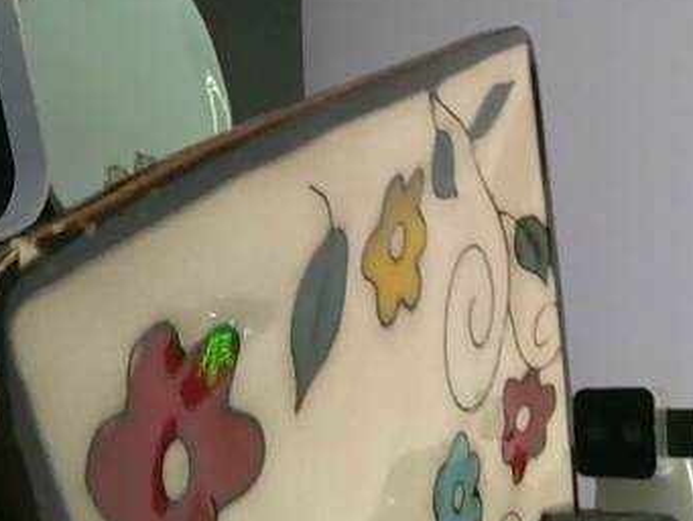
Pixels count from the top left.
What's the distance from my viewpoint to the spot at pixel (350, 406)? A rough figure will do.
6 inches.
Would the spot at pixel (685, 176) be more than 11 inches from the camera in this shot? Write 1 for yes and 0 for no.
1
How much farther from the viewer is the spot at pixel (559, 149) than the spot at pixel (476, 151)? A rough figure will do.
20 inches.
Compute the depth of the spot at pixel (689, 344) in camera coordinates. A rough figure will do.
26 inches.
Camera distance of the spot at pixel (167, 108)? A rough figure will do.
19 inches.
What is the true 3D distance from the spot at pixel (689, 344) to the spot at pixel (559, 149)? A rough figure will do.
8 inches.
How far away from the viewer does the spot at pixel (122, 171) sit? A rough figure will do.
18 inches.
